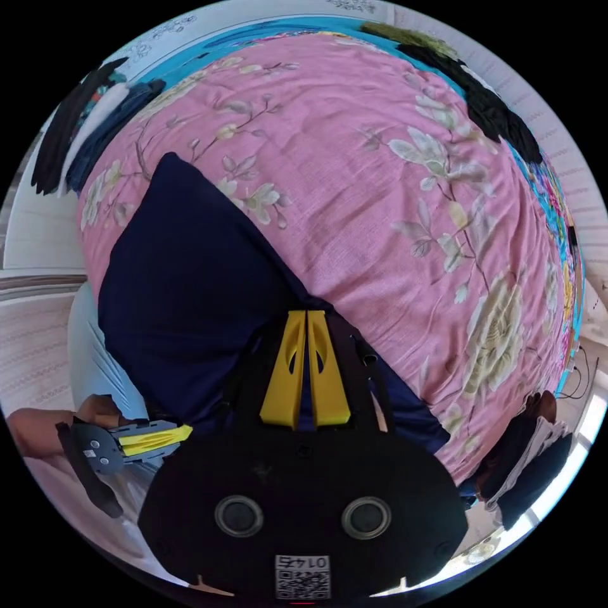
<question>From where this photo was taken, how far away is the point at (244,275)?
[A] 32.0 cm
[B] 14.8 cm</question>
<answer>[B] 14.8 cm</answer>
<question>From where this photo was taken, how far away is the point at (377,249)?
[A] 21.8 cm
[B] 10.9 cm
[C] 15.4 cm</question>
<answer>[C] 15.4 cm</answer>
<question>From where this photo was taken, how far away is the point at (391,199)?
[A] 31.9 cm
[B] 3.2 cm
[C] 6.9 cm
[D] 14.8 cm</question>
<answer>[D] 14.8 cm</answer>
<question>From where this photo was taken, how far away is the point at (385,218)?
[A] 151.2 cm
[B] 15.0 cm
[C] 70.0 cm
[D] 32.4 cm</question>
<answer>[B] 15.0 cm</answer>
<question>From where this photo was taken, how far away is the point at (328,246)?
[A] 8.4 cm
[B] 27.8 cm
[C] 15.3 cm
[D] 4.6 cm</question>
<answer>[C] 15.3 cm</answer>
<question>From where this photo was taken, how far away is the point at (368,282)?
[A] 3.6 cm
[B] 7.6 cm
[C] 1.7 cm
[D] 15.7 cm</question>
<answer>[D] 15.7 cm</answer>
